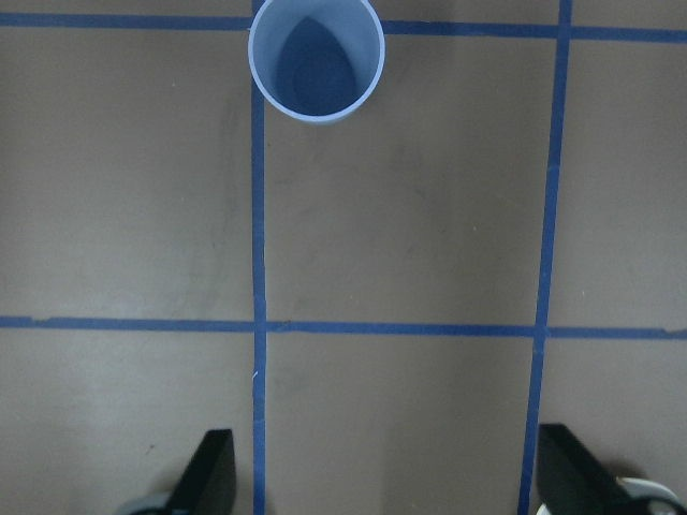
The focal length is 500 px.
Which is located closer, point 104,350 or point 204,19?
point 204,19

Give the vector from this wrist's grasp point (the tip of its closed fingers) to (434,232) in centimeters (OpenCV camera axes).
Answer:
(6.0, -7.8, 24.5)

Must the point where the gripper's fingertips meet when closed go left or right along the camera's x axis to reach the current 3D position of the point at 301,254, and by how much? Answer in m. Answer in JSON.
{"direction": "left", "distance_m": 0.048}

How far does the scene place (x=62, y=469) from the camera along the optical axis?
1.426 feet

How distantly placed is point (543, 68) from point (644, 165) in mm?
114

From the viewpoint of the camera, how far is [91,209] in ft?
1.31

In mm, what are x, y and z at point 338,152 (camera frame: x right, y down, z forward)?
(-6, -83, 395)

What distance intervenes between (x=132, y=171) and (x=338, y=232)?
0.17 metres

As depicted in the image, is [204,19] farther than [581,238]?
No

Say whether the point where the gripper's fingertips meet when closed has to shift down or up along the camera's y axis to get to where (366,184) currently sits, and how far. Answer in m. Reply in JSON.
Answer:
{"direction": "up", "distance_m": 0.116}

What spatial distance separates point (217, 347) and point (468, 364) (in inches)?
8.36

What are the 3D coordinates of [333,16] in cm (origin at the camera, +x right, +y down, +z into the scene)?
(-0.8, -15.9, 32.9)

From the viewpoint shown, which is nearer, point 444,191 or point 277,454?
point 444,191

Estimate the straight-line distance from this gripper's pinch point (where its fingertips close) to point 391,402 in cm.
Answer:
27.8

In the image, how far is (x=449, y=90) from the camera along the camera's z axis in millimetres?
388

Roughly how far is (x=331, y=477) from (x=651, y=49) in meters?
0.44

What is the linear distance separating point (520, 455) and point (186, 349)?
0.30 meters

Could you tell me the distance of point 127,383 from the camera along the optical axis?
42.3 cm

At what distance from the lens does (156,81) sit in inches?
15.13

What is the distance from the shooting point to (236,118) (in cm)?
39.0

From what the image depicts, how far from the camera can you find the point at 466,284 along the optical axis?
0.41 m

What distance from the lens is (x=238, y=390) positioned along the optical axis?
0.42 m

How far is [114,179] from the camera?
0.40m

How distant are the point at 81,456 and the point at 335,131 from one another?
0.35m

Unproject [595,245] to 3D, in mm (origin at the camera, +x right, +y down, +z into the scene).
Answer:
(204, -10, 409)
